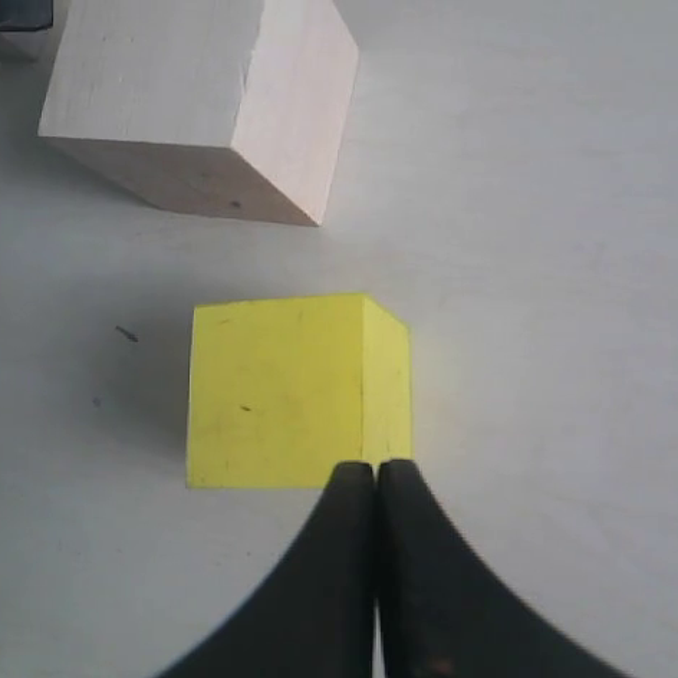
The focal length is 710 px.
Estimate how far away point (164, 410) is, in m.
0.304
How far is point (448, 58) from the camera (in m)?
0.296
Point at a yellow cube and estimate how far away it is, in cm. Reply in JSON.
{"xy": [300, 381], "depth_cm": 22.0}
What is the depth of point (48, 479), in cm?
31.5
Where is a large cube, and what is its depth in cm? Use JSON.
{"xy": [207, 107], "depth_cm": 22.7}
